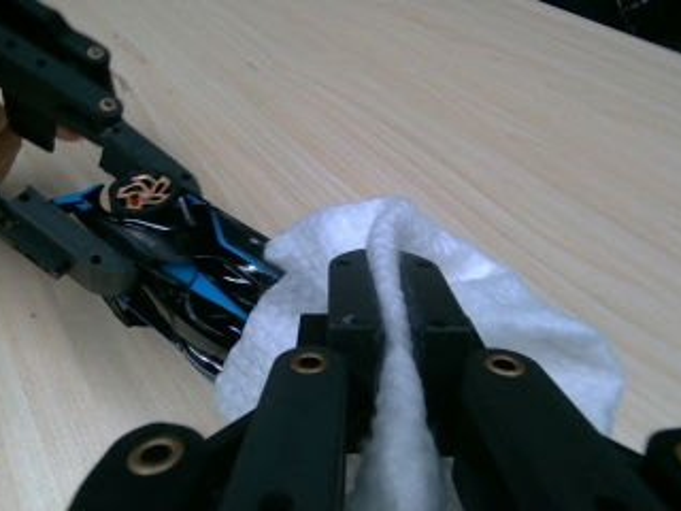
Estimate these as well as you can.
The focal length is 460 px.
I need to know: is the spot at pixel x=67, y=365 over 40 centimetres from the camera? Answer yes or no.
no
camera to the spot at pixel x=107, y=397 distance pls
17.0 centimetres
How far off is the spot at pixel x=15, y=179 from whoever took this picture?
24.6 centimetres
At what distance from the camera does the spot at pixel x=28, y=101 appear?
16.3 centimetres
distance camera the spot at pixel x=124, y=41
34.9 centimetres
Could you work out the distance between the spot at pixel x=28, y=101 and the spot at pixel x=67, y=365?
9.9 centimetres
